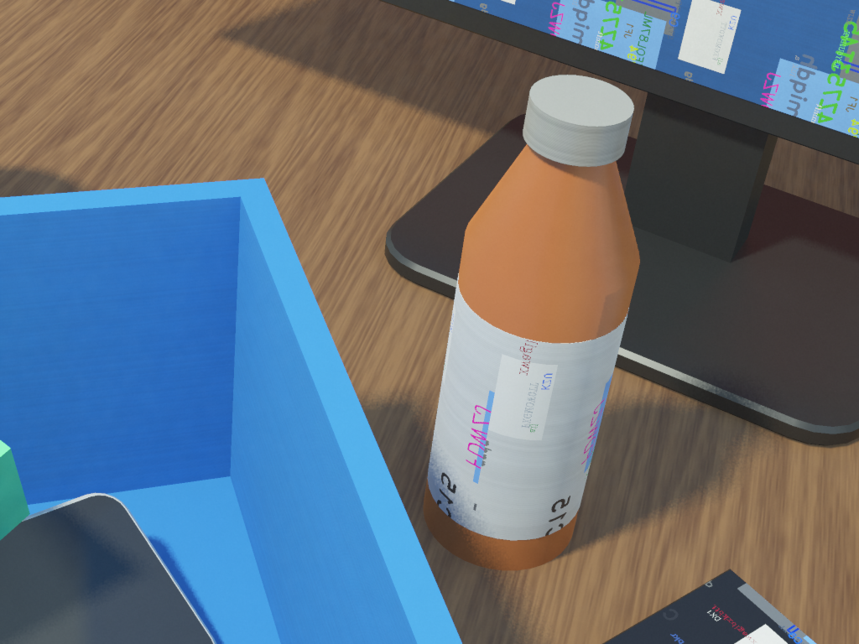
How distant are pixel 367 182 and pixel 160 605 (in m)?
0.29

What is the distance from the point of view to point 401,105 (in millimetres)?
730

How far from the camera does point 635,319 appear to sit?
586 mm

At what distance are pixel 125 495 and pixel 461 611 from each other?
0.401 ft

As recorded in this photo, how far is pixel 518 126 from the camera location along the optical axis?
706mm

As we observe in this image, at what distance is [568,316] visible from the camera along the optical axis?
1.353ft

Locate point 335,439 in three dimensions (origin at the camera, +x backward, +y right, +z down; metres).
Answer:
(-0.345, -0.023, 0.029)

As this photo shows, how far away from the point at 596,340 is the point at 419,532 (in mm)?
108

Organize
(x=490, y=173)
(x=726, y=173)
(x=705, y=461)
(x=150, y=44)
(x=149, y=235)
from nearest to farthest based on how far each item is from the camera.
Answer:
(x=149, y=235) → (x=705, y=461) → (x=726, y=173) → (x=490, y=173) → (x=150, y=44)

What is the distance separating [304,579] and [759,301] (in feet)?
0.94

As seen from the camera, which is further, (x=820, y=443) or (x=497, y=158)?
(x=497, y=158)

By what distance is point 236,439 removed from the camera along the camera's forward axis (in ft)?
1.55

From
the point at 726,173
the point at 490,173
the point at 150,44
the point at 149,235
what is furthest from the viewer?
the point at 150,44

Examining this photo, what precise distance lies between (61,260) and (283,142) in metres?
0.28

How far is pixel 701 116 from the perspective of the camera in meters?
0.60

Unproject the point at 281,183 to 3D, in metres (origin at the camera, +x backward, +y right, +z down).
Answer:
(-0.657, -0.069, -0.065)

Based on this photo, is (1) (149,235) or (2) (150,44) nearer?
(1) (149,235)

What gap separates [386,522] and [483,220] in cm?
12.6

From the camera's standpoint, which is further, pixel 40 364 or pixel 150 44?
pixel 150 44

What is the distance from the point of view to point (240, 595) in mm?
452

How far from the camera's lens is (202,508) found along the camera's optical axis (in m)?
0.48

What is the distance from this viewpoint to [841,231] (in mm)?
660

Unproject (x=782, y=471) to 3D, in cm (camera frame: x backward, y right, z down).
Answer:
(-53.5, 13.5, 5.7)
